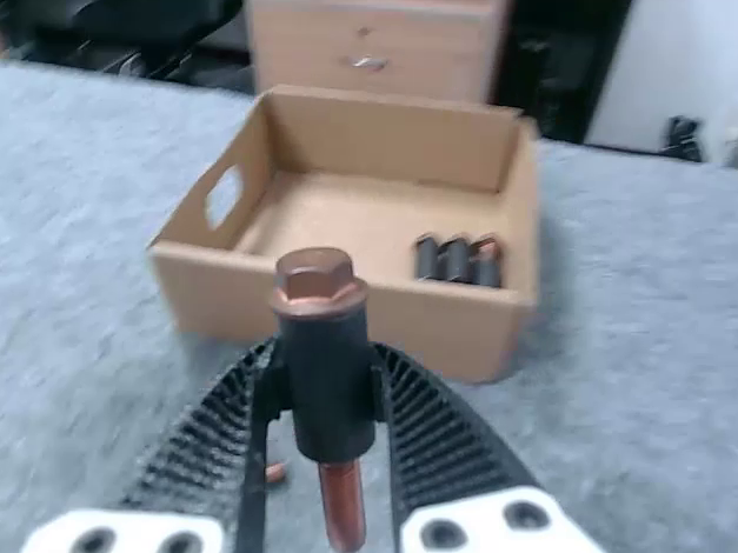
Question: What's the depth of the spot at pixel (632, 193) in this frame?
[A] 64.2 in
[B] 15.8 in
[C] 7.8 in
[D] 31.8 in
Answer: B

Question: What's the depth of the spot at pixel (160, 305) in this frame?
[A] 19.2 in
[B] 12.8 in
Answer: B

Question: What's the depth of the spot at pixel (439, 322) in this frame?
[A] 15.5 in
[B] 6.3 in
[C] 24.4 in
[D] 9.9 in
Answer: D

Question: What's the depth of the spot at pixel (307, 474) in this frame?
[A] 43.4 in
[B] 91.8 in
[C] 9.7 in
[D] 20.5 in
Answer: C

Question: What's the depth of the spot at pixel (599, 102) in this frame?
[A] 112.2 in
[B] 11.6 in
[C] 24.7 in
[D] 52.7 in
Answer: D

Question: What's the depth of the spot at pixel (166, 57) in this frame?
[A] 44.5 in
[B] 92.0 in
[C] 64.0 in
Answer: C

